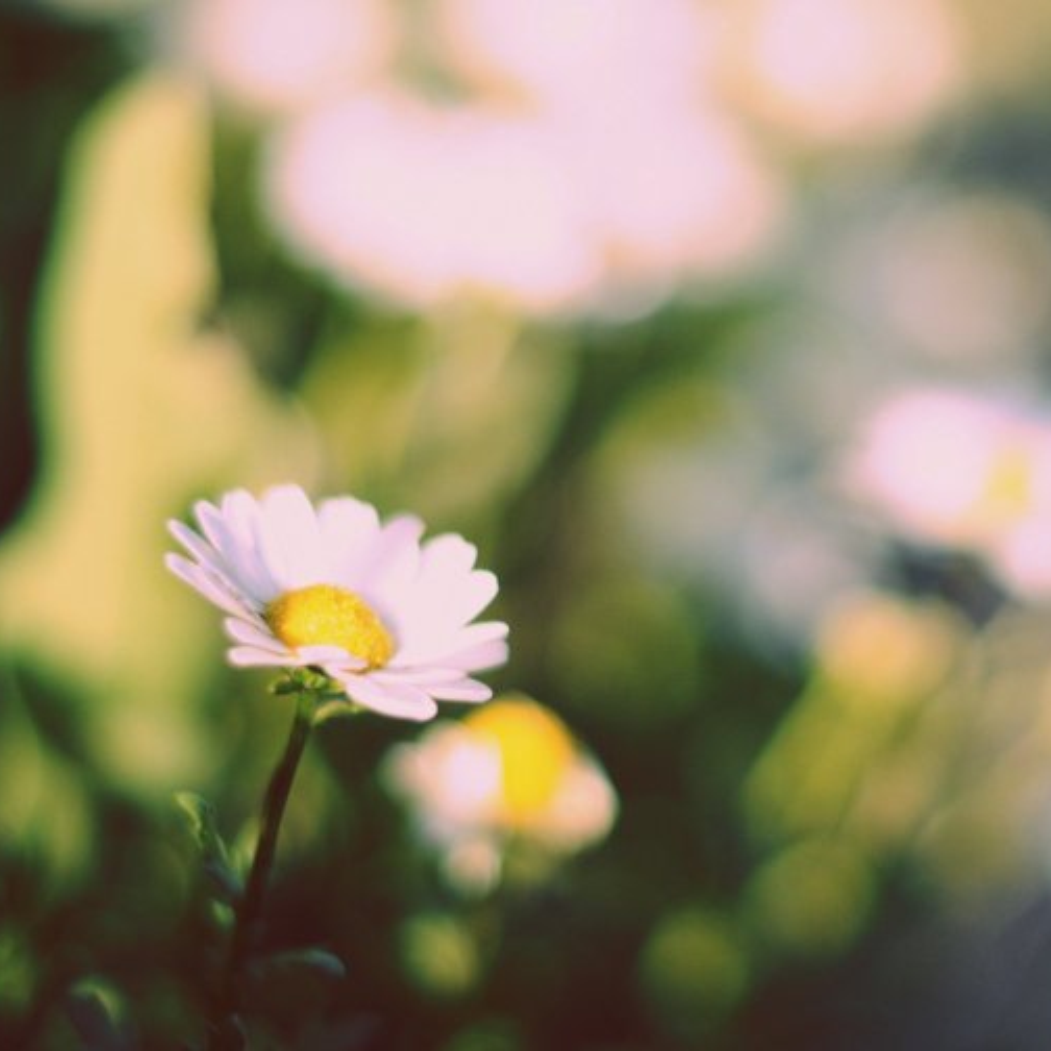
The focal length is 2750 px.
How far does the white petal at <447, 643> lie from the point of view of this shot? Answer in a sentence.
From where the picture was taken, the white petal at <447, 643> is about 18.6 centimetres away.
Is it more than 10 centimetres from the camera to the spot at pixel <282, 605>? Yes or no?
yes
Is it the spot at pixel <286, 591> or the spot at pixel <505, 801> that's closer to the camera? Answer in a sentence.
Between the spot at pixel <286, 591> and the spot at pixel <505, 801>, the one closer to the camera is the spot at pixel <286, 591>.
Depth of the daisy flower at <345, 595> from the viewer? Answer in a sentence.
The distance between the lens and the daisy flower at <345, 595> is 18.8 centimetres.
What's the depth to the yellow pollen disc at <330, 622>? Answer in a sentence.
Judging by eye, the yellow pollen disc at <330, 622> is 18.6 centimetres from the camera.
